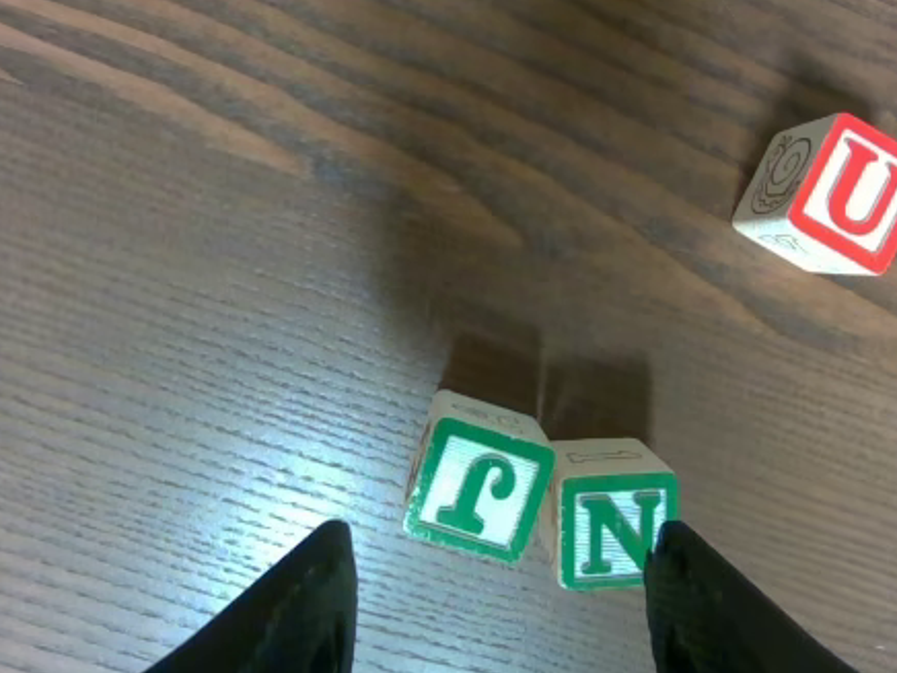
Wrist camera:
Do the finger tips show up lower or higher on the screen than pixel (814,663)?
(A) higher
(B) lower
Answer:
(A) higher
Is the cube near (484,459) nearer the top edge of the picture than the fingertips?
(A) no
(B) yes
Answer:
(B) yes
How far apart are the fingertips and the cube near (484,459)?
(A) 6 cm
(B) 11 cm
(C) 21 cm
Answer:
(A) 6 cm
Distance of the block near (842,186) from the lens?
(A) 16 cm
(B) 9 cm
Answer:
(A) 16 cm
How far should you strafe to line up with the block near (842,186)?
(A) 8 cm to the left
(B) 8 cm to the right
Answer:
(B) 8 cm to the right
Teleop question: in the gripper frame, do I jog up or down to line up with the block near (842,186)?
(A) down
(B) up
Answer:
(B) up
